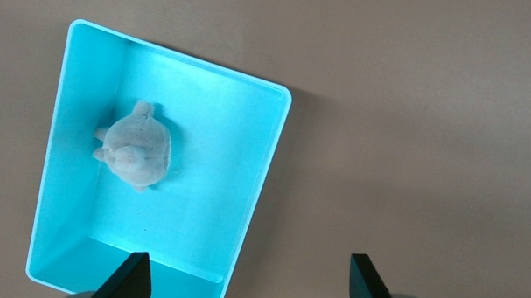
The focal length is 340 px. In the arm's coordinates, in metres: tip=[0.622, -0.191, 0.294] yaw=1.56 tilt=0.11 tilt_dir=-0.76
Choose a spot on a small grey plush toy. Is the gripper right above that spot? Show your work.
Small grey plush toy: pixel (135, 150)
Spot straight below the gripper: (280, 153)
Error right in the picture ≈ -0.158 m
Error up in the picture ≈ 0.022 m
Picture right, in the arm's axes = (cos(yaw), sin(yaw)) = (cos(1.56), sin(1.56)) = (0.011, 1.000)
Picture up, in the arm's axes = (-sin(yaw), cos(yaw)) = (-1.000, 0.011)
Move = error right × picture right + error up × picture up = -0.158 × (0.011, 1.000) + 0.022 × (-1.000, 0.011) = (-0.024, -0.158) m
Target = tip + move = (0.622, -0.191) + (-0.024, -0.158) = (0.598, -0.349) m
Distance to move = √((-0.024)² + (-0.158)²) = 0.160 m
Lined up (within 0.02 m)? 0.160 ≥ 0.02, so no
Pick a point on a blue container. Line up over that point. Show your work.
Blue container: pixel (222, 114)
Spot straight below the gripper: (280, 153)
Error right in the picture ≈ -0.077 m
Error up in the picture ≈ 0.053 m
Picture right, in the arm's axes = (cos(yaw), sin(yaw)) = (cos(1.56), sin(1.56)) = (0.011, 1.000)
Picture up, in the arm's axes = (-sin(yaw), cos(yaw)) = (-1.000, 0.011)
Move = error right × picture right + error up × picture up = -0.077 × (0.011, 1.000) + 0.053 × (-1.000, 0.011) = (-0.054, -0.076) m
Target = tip + move = (0.622, -0.191) + (-0.054, -0.076) = (0.568, -0.267) m
Distance to move = √((-0.054)² + (-0.076)²) = 0.093 m
Lined up before the move (within 0.02 m)? 0.093 ≥ 0.02, so no
